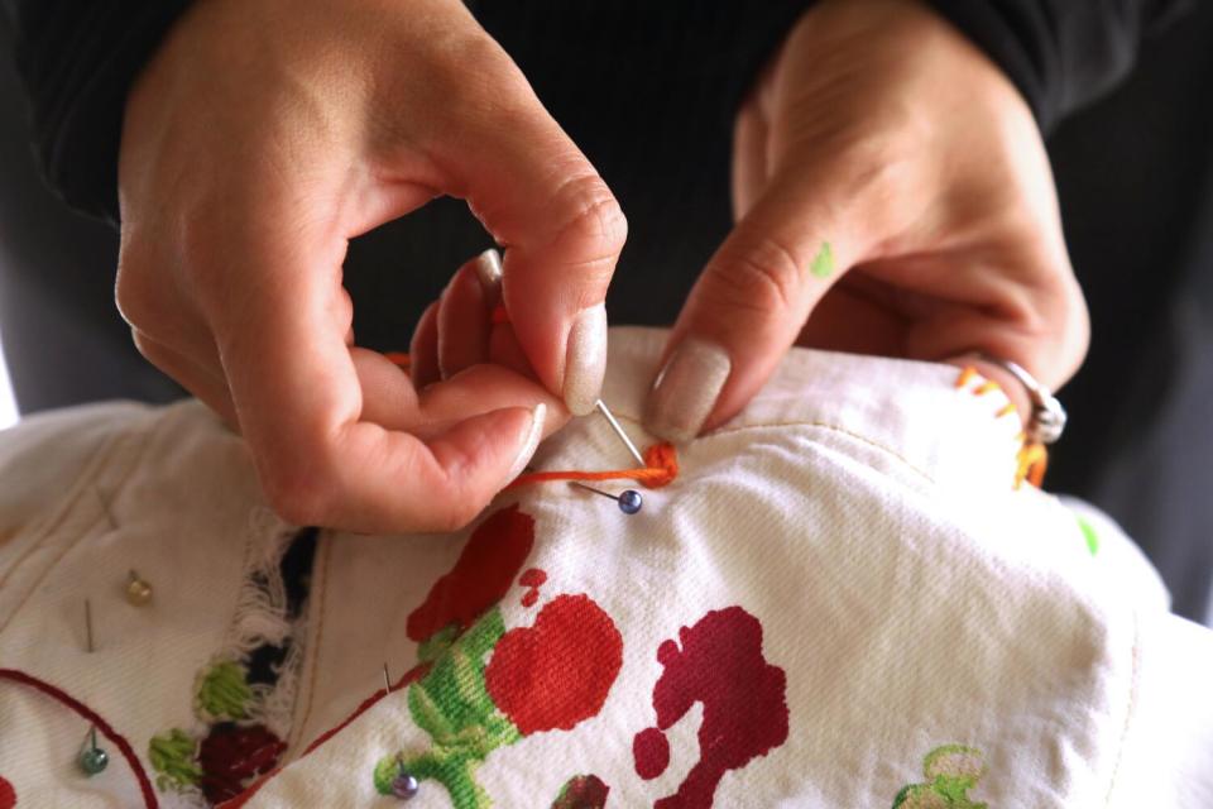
**Is the straight pin located at (x=91, y=748) at less than 4 in from the camera?**
Nope.

**What's the camera depth reading for the silver ring (inches)?**
10.5 in.

**How far do you reckon the straight pin located at (x=91, y=748) is from the silver ring located at (x=1041, y=403) (inches)?**
5.8 in.

**How much is the distance from the spot at pixel (x=653, y=413) to the spot at pixel (x=1179, y=357) (inches)?**
6.2 in.

**Check whether the distance from the camera to the spot at pixel (x=1178, y=309) exceeds 11 in.**
Yep.

